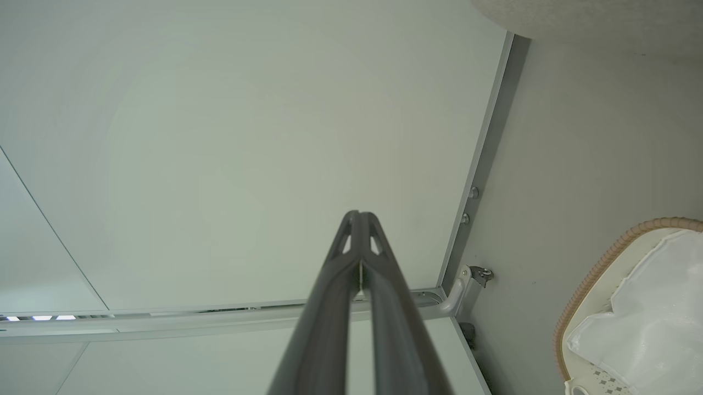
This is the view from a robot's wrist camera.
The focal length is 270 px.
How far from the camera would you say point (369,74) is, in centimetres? It's 63.0 centimetres away.
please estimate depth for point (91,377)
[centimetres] Around 70.4 centimetres.
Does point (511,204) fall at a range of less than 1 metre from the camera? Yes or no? yes
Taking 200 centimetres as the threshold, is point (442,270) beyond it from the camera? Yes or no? no
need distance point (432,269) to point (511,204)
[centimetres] Close to 39.6 centimetres.
